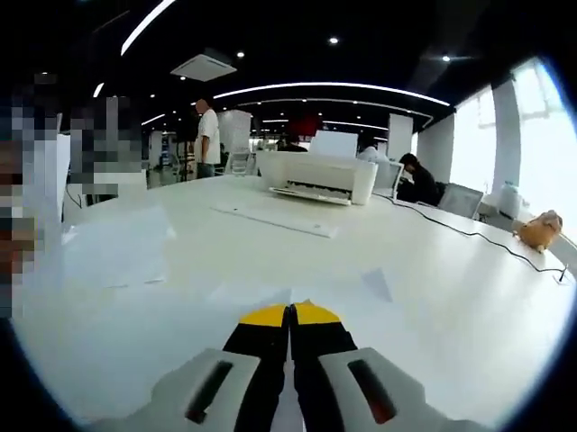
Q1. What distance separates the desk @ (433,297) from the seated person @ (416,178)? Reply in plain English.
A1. distance from the desk @ (433,297) to the seated person @ (416,178) is roughly 2.246 meters

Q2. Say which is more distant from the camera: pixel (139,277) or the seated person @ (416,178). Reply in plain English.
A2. Seen from the camera, of pixel (139,277) and the seated person @ (416,178) the further one is the seated person @ (416,178).

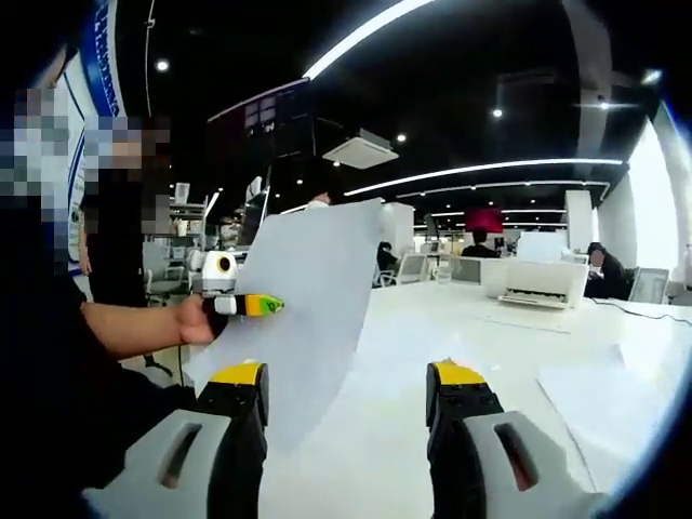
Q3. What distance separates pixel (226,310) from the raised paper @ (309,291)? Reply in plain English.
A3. distance from pixel (226,310) to the raised paper @ (309,291) is roughly 0.116 meters

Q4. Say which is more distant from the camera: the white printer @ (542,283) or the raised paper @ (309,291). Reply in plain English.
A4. Seen from the camera, of the white printer @ (542,283) and the raised paper @ (309,291) the further one is the white printer.

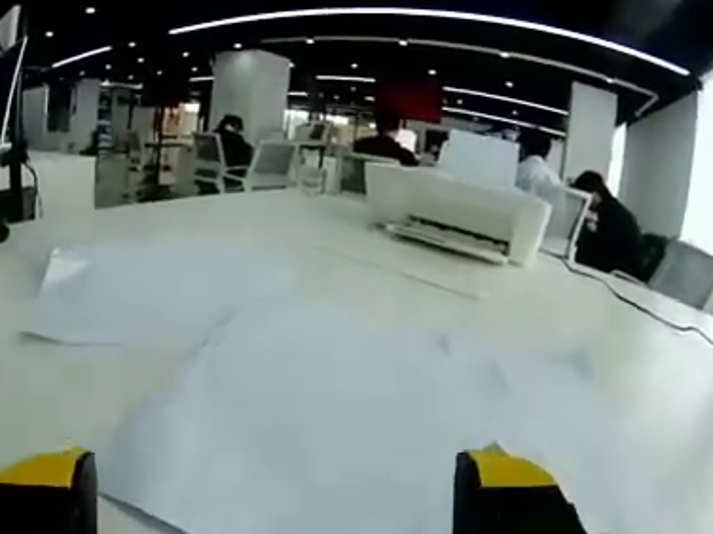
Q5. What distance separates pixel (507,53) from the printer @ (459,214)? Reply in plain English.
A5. distance from pixel (507,53) to the printer @ (459,214) is roughly 4.754 meters

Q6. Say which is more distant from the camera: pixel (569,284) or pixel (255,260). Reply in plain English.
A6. Seen from the camera, of pixel (569,284) and pixel (255,260) the further one is pixel (569,284).

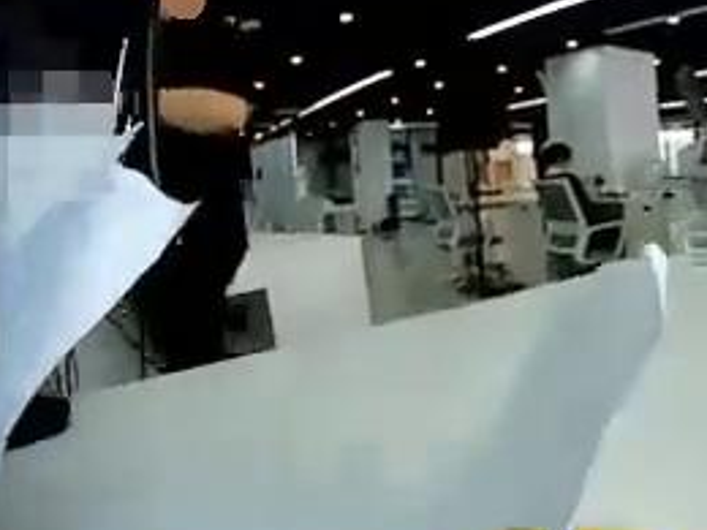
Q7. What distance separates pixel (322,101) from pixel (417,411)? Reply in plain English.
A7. distance from pixel (322,101) to pixel (417,411) is roughly 4.890 meters

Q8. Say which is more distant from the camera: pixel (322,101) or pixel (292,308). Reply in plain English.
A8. Seen from the camera, of pixel (322,101) and pixel (292,308) the further one is pixel (322,101).

